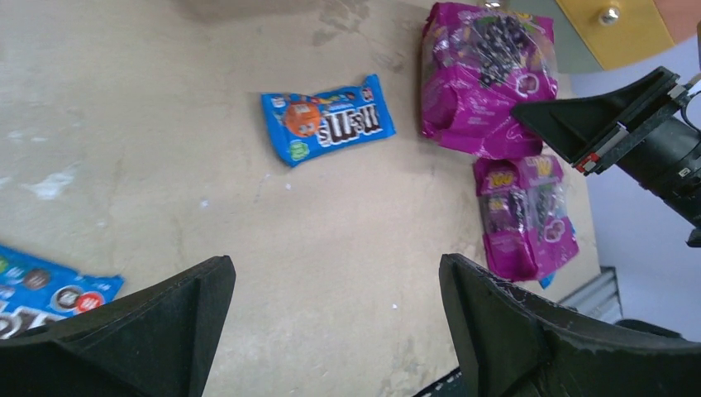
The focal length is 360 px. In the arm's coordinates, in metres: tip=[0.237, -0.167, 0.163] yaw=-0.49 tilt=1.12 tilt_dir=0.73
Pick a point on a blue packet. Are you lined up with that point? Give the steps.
Blue packet: at (325, 121)
Going straight down, the gripper lands at: (228, 261)
Gap right in the image: about 0.069 m
Gap up in the image: about 0.122 m
Image right, in the arm's axes = (cos(yaw), sin(yaw)) = (cos(-0.49), sin(-0.49)) = (0.882, -0.471)
Image up, in the arm's axes = (-sin(yaw), cos(yaw)) = (0.471, 0.882)
Move = gap right * image right + gap up * image up = 0.069 * (0.882, -0.471) + 0.122 * (0.471, 0.882) = (0.118, 0.075) m
Target = tip + move = (0.237, -0.167) + (0.118, 0.075) = (0.355, -0.092) m
Length of the move = sqrt(0.118^2 + 0.075^2) = 0.140 m
Lined up (within 0.02 m)? 0.140 >= 0.02, so no
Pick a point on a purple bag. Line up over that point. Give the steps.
Purple bag: at (488, 57)
Going straight down, the gripper lands at: (228, 261)
Gap right in the image: about 0.212 m
Gap up in the image: about 0.202 m
Image right, in the arm's axes = (cos(yaw), sin(yaw)) = (cos(-0.49), sin(-0.49)) = (0.882, -0.471)
Image up, in the arm's axes = (-sin(yaw), cos(yaw)) = (0.471, 0.882)
Move = gap right * image right + gap up * image up = 0.212 * (0.882, -0.471) + 0.202 * (0.471, 0.882) = (0.282, 0.078) m
Target = tip + move = (0.237, -0.167) + (0.282, 0.078) = (0.519, -0.089) m
Length of the move = sqrt(0.282^2 + 0.078^2) = 0.293 m
Lined up before the move (within 0.02 m)? 0.293 >= 0.02, so no
